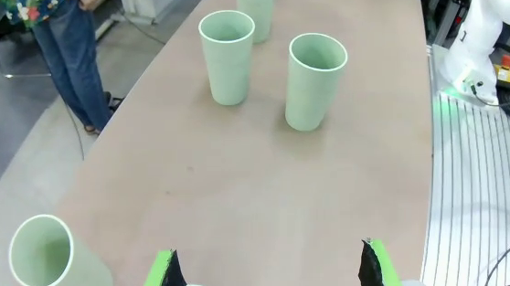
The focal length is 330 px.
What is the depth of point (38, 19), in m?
0.974
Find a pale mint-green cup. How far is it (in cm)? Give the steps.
Position in the image: (227, 30)
Edges: (206, 62), (251, 53)
Apparent size = √((251 - 206)² + (62 - 53)²) = 46 px
Physical size ≈ 7.5 cm
Distance = focal length × physical size / apparent size = 330 × 7.5 / 46 = 53.8 cm
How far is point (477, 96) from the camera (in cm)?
80.7
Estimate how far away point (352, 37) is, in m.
0.741
